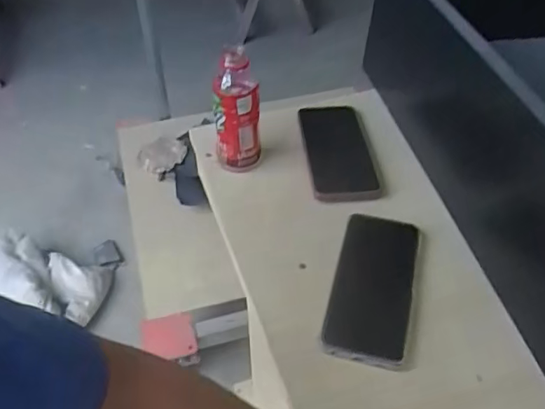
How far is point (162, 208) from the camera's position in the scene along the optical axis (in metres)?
1.45

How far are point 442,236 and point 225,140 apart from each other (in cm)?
25.8

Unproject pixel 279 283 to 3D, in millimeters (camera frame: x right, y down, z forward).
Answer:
(7, 78, 518)

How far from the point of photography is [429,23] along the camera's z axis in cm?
88.9

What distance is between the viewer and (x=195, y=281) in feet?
4.77

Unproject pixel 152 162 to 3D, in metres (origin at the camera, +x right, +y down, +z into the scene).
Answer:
(-0.361, -0.125, 1.581)

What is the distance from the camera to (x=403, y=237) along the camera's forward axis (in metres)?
0.56

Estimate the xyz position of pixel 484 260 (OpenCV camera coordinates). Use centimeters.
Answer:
(28.7, 7.7, 71.3)

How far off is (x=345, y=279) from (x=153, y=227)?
41.47 inches

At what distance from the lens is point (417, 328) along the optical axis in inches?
18.89

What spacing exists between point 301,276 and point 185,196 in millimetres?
911

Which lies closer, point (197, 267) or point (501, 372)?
point (501, 372)

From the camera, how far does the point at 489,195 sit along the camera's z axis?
701mm

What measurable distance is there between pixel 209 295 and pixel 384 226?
0.96 meters

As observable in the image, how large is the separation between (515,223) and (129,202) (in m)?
1.14

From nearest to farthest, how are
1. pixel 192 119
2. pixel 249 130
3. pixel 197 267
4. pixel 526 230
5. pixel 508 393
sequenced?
pixel 508 393 < pixel 249 130 < pixel 526 230 < pixel 197 267 < pixel 192 119

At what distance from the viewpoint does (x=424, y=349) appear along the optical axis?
0.47 metres

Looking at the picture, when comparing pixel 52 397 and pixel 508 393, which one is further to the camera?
pixel 508 393

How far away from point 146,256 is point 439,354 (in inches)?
47.06

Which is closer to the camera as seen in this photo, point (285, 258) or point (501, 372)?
point (501, 372)

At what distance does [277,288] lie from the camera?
515 mm

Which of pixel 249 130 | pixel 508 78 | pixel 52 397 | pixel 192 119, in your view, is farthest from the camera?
pixel 192 119

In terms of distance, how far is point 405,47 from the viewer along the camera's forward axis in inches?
36.67
